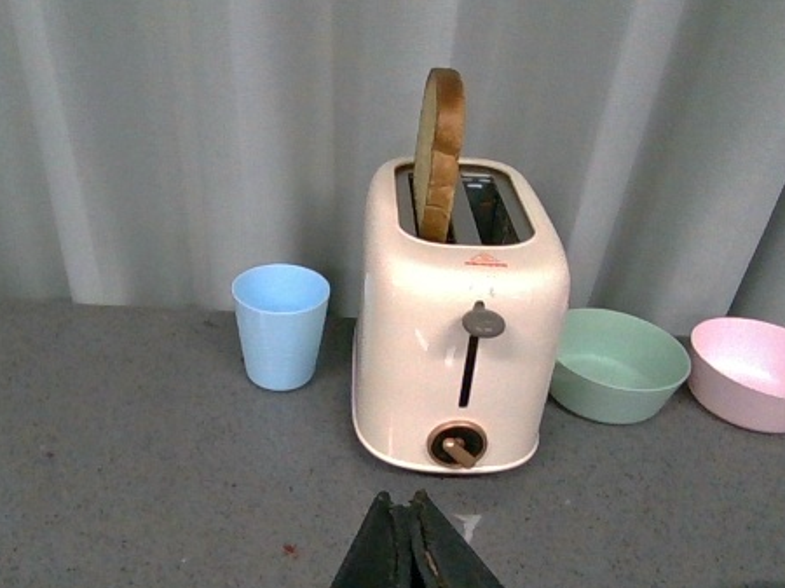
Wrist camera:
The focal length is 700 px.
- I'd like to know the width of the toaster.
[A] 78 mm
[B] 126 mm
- B
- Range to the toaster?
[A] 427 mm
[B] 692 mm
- A
